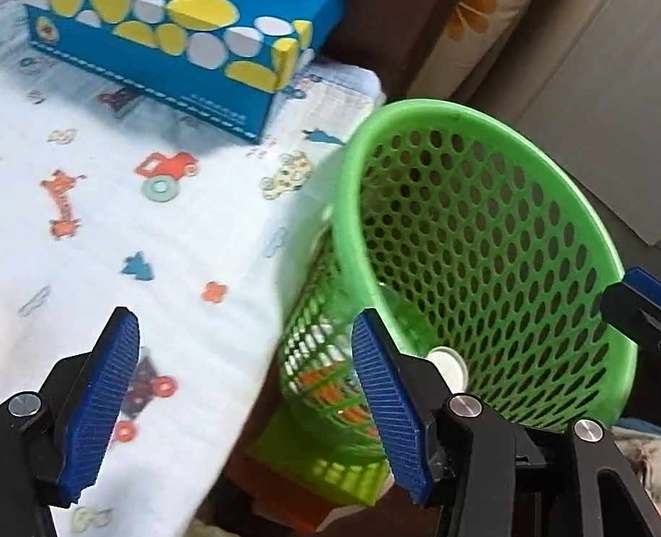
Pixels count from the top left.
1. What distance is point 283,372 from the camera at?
393 millimeters
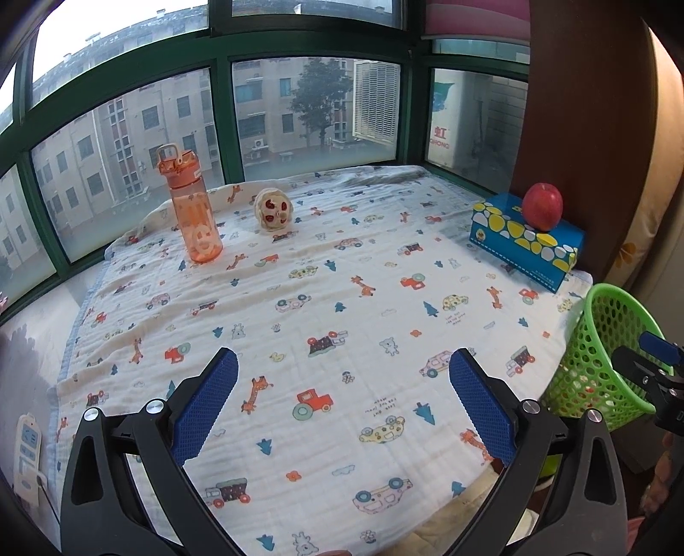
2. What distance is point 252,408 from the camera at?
257 millimeters
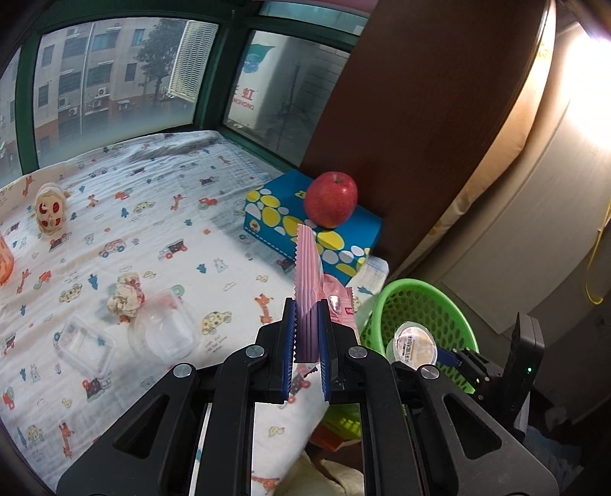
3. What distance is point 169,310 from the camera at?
283 millimeters
